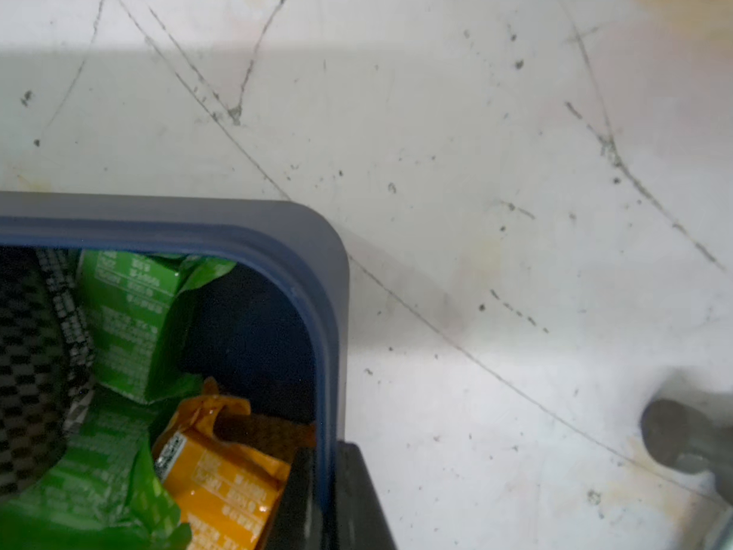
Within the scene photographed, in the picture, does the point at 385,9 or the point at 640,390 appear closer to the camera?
the point at 385,9

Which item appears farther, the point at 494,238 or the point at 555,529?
the point at 555,529

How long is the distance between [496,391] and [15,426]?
13.1cm

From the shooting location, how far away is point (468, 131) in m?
0.119

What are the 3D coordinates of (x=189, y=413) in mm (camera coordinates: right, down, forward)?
(-49, 35, 109)

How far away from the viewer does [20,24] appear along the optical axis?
0.111m

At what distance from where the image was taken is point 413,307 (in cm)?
13.2

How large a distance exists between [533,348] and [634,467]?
0.160 feet

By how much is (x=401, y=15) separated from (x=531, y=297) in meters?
0.087

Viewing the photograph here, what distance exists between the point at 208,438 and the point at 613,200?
0.426 feet

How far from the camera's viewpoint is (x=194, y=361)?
0.130m

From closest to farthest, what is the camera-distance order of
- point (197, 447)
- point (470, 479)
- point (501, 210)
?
point (197, 447)
point (501, 210)
point (470, 479)

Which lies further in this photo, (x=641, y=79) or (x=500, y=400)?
(x=500, y=400)

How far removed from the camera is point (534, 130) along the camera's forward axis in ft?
0.391

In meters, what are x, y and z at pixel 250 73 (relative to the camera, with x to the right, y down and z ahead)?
(-0.036, -0.057, 0.115)

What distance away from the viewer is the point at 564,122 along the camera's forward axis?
119mm

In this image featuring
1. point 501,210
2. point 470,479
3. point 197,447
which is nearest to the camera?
point 197,447

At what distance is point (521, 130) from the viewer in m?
0.119

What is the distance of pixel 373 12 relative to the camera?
0.365 ft

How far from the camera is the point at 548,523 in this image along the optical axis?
0.488 ft

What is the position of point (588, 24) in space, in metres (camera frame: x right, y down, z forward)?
(0.060, -0.064, 0.113)

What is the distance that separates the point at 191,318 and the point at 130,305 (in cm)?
2.2

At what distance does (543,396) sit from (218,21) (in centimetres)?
14.8
